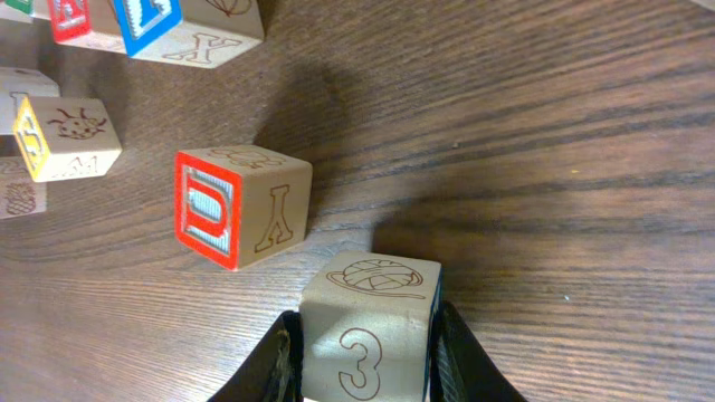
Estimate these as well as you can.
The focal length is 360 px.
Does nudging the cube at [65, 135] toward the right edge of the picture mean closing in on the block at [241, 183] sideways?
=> Yes.
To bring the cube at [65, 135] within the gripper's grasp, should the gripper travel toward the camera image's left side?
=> Yes.
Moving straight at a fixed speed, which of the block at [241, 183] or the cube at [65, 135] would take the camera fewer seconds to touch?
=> The block.
